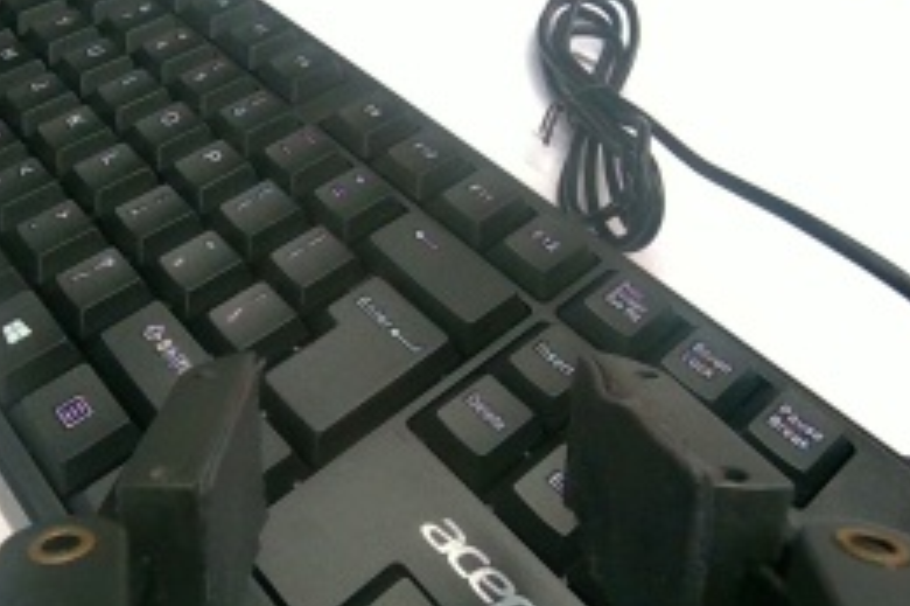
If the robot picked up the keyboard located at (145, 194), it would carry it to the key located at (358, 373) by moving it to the right in the frame.
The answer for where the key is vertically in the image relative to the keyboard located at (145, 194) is down.
